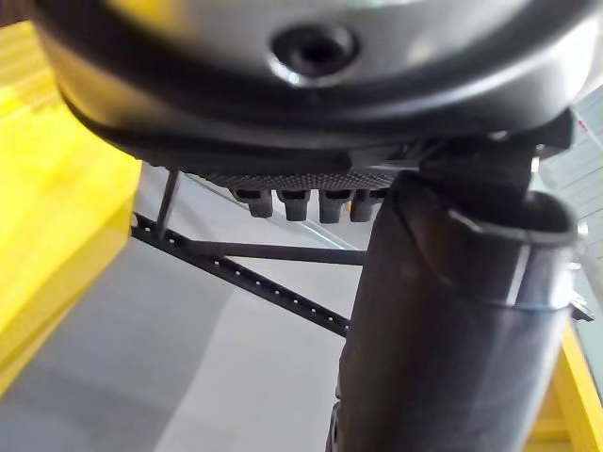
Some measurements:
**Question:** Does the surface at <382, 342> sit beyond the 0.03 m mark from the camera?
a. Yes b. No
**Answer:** a. Yes

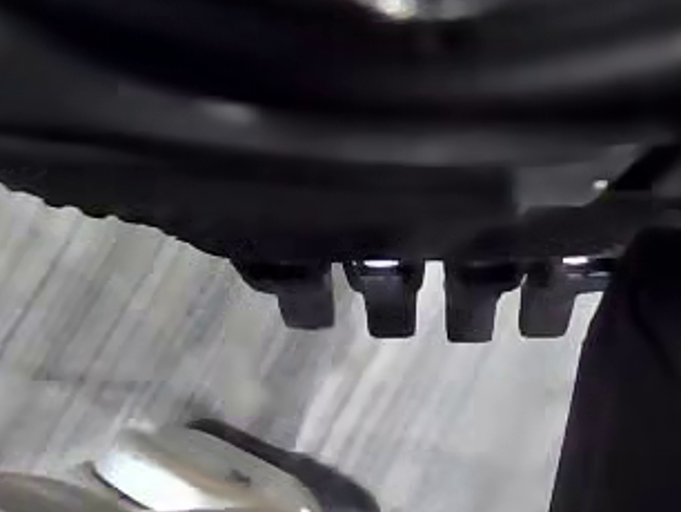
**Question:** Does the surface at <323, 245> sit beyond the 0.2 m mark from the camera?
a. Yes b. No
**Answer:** b. No

